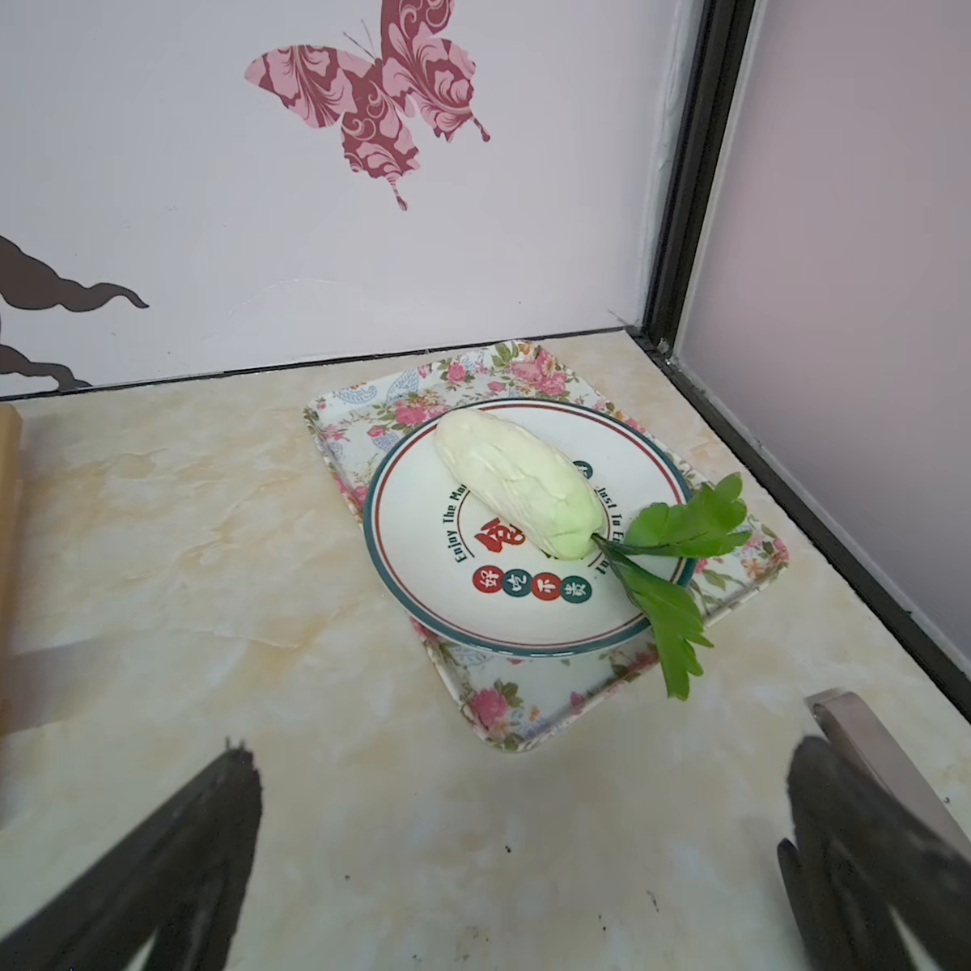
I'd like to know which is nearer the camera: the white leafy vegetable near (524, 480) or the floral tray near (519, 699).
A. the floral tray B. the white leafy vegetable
A. the floral tray
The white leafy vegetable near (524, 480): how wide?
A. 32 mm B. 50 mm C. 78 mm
B. 50 mm
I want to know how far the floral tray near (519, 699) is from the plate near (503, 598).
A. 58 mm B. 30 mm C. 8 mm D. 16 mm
A. 58 mm
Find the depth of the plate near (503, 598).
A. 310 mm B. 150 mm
A. 310 mm
